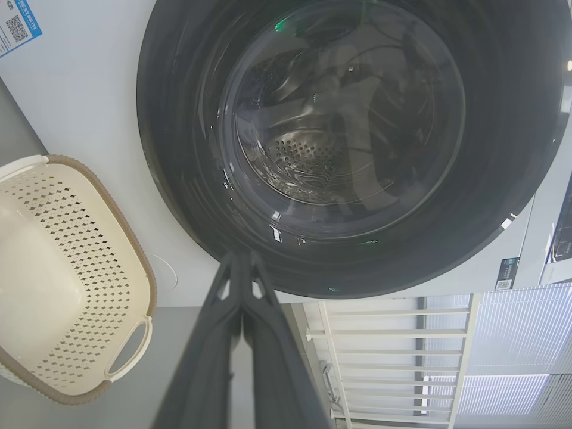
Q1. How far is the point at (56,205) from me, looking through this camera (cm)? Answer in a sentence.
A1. The point at (56,205) lies at roughly 39.1 cm from the camera.

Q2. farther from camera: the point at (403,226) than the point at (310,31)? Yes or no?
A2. yes

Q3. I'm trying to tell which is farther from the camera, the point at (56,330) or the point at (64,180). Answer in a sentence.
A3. Checking the point at (56,330) against the point at (64,180), the farther from the camera turns out to be the point at (56,330).

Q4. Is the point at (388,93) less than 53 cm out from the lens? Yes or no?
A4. yes

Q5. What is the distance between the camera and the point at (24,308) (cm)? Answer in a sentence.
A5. The z-distance from the camera to the point at (24,308) is 37.6 cm.

